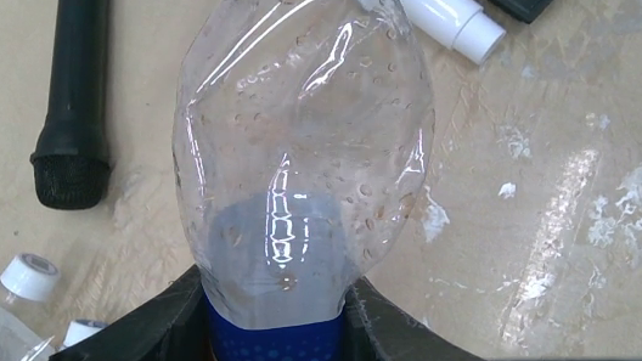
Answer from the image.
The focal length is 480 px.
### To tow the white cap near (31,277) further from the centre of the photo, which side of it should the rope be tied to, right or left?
Left

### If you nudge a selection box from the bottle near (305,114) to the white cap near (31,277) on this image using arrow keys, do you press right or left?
Left

